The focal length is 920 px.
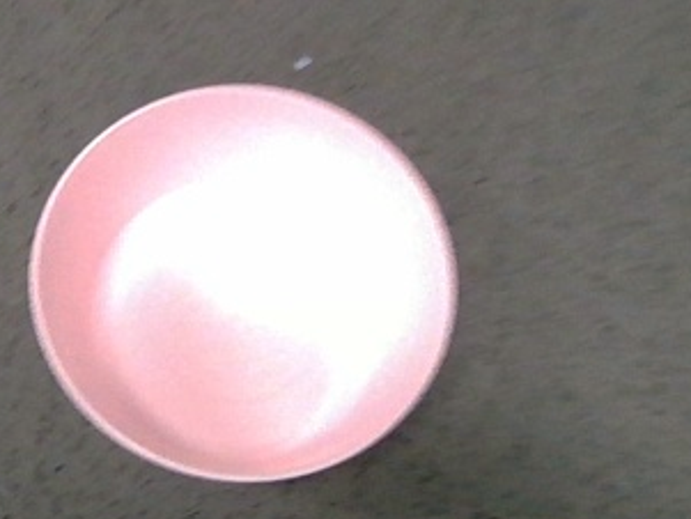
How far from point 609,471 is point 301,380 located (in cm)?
10.1

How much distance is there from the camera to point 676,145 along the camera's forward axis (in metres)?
0.359

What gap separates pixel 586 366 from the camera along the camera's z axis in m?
0.318

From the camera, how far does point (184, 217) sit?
30.4 centimetres

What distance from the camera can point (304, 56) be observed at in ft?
1.147

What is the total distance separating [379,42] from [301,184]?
0.085m

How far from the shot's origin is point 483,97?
35.5 cm

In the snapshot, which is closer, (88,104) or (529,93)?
(88,104)

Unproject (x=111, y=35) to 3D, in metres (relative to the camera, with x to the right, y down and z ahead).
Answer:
(-0.090, -0.086, 0.339)

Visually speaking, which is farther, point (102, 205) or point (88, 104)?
point (88, 104)

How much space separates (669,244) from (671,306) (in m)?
0.024

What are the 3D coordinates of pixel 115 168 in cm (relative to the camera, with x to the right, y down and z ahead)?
(-7.1, -2.8, 27.8)

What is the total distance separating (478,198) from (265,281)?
8.6 cm

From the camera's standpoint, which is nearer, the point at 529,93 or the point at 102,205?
the point at 102,205

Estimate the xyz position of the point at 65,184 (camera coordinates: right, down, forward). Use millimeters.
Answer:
(-82, -22, 262)

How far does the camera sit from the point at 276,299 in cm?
30.6

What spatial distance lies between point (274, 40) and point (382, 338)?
13.0 cm

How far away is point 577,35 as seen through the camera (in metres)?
0.374

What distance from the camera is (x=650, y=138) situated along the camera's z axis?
35.9cm

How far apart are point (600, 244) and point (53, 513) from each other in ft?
0.671

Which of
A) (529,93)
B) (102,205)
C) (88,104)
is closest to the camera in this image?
(102,205)

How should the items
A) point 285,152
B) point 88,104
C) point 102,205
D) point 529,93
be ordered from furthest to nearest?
point 529,93 > point 88,104 > point 285,152 > point 102,205

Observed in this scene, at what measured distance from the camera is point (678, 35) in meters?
0.382
